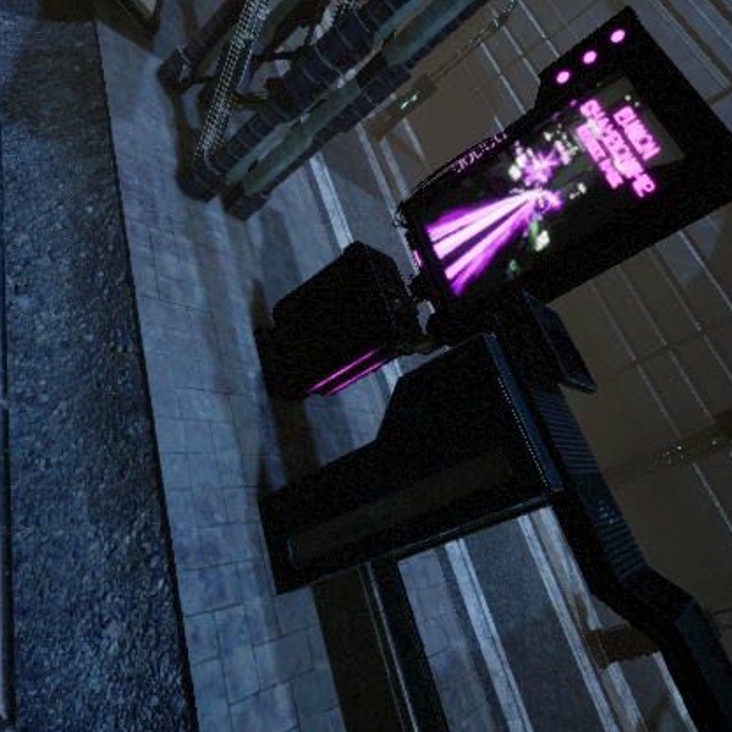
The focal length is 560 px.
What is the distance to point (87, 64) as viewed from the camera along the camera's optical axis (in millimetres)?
8546

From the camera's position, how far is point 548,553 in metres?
13.1

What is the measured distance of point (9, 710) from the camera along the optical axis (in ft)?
14.6

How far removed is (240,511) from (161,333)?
2372 millimetres

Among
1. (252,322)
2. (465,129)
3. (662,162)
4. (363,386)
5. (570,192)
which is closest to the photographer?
(662,162)

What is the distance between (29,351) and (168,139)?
441cm

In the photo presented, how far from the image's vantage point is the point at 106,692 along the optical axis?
5320 millimetres

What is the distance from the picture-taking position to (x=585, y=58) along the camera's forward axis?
19.7ft

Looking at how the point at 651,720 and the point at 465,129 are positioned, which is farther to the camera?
the point at 465,129

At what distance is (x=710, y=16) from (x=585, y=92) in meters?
15.7

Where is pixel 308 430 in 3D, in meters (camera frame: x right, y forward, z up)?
(-0.86, 8.36, -0.91)

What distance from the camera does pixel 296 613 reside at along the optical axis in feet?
21.8

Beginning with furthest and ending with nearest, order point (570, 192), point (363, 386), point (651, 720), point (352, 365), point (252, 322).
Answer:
point (651, 720) > point (363, 386) > point (252, 322) > point (352, 365) > point (570, 192)

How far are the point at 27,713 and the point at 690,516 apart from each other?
1596cm

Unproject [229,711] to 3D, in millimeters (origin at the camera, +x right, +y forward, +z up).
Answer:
(-1297, 5483, -3217)

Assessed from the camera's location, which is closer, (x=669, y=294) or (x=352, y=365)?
(x=352, y=365)

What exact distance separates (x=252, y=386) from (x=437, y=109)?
1897 centimetres

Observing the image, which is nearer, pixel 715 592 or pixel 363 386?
pixel 363 386

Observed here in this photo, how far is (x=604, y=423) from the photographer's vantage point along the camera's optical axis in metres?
17.6

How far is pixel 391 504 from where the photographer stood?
232 inches

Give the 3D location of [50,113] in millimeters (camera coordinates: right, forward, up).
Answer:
(-4791, 8067, 3840)

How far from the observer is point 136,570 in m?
5.74

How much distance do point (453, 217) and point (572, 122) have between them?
1643 mm
